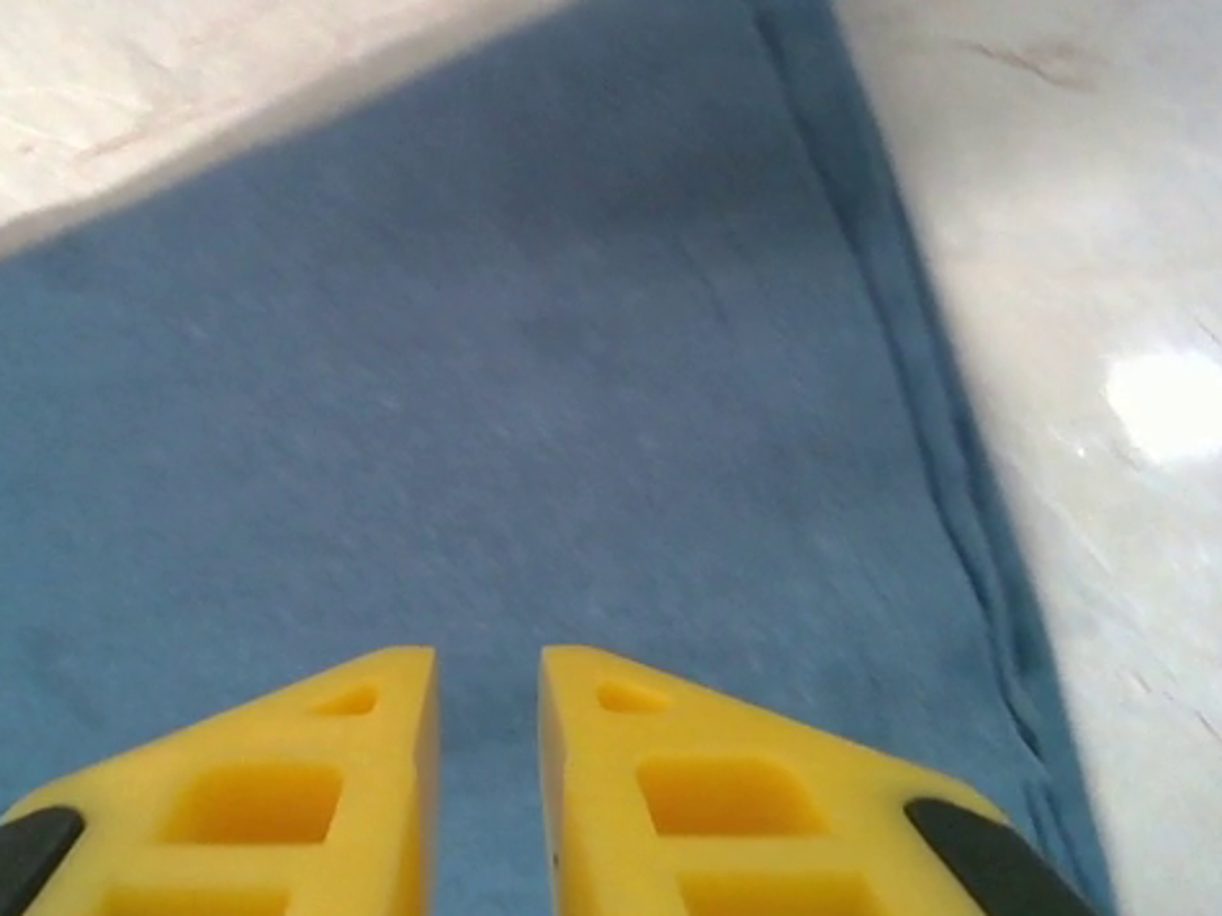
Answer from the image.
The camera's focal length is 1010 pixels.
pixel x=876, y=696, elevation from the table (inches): 0
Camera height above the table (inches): 5
